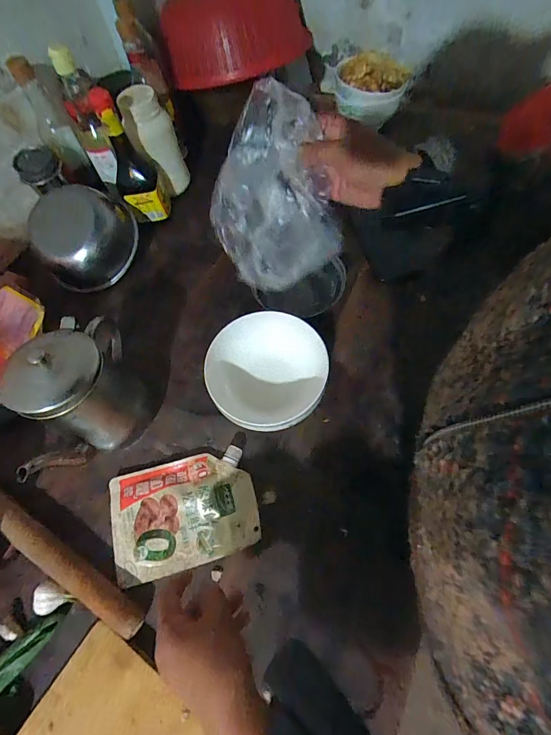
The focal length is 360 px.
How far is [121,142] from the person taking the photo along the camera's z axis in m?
0.62

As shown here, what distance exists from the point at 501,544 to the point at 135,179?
0.76 metres

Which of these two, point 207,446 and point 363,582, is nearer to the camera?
point 363,582

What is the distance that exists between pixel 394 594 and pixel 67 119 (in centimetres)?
90.6

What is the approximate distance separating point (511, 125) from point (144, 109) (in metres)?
0.65

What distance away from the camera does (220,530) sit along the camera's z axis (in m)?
0.43

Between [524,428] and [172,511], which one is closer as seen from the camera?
[524,428]

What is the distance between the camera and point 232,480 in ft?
1.49

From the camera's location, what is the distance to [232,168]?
34.4cm

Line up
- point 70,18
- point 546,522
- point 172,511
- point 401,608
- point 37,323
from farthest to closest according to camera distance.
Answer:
1. point 70,18
2. point 37,323
3. point 172,511
4. point 401,608
5. point 546,522

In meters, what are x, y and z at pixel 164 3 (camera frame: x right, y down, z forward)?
(-0.291, -0.957, 0.955)

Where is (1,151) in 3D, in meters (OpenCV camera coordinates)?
(-0.462, -0.364, 0.614)

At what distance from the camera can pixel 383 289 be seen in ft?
1.92

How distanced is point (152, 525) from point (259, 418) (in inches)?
7.29

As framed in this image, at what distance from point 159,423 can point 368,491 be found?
298 millimetres

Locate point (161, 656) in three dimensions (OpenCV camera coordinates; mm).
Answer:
(-85, 217, 273)

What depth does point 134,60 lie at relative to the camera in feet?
2.26

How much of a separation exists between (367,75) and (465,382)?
819 mm

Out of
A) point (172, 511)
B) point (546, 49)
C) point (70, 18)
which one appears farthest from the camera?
point (546, 49)

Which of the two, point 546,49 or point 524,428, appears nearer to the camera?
point 524,428

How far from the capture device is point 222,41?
0.70 meters

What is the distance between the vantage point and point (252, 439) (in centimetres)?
47.9

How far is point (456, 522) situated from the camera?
152mm
